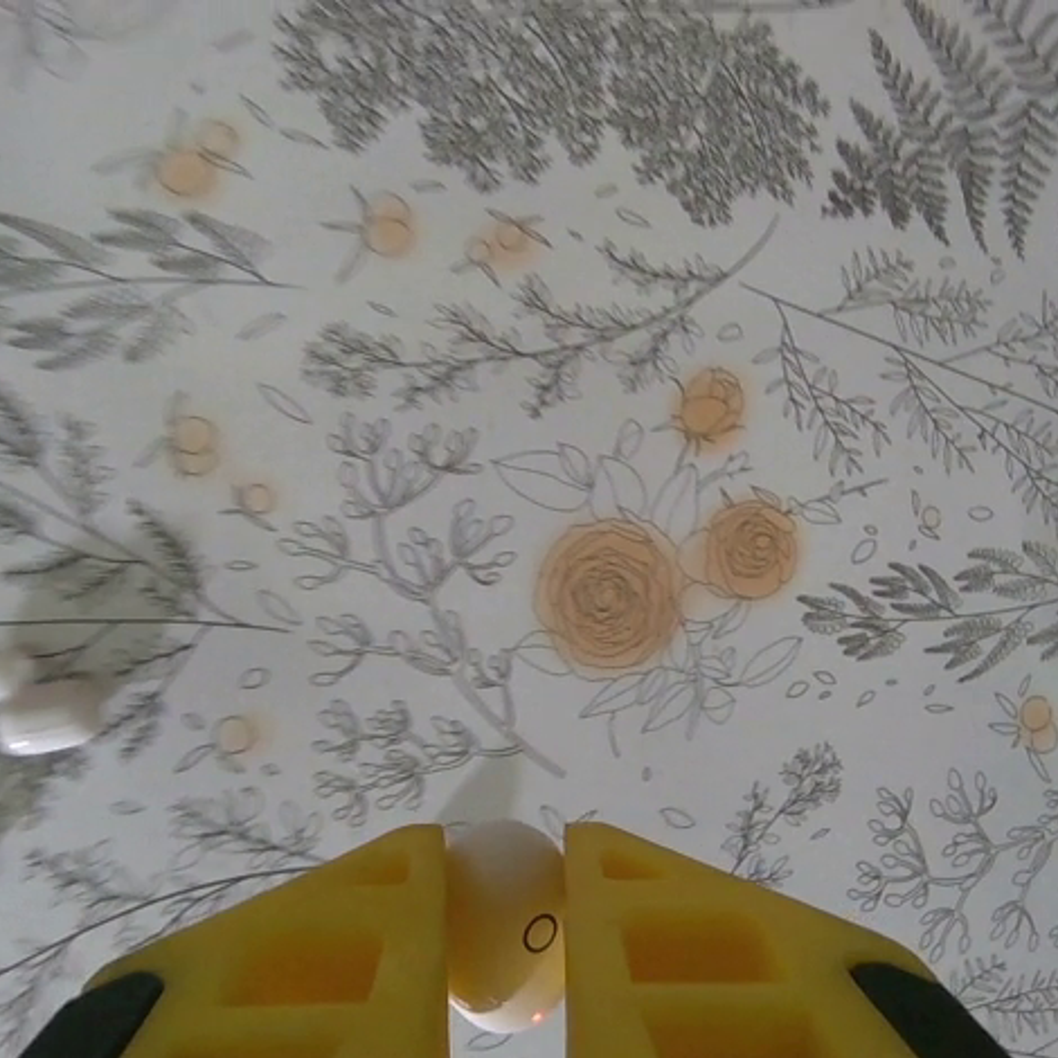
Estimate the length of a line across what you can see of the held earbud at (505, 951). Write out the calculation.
True span ≈ 2.2 cm
Endpoints: (505, 820), (505, 1032)
Span in the image = 1032 − 820 = 212 px
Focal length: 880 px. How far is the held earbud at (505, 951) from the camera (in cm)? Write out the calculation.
Depth = focal length × true span ÷ span in the image = 880 × 2.2 ÷ 212 = 9.1 cm
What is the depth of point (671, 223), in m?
0.228
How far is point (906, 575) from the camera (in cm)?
24.4
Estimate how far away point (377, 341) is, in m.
0.210
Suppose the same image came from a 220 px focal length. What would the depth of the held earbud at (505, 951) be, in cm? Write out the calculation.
Depth = focal length × true span ÷ span in the image = 220 × 2.2 ÷ 212 = 2.3 cm
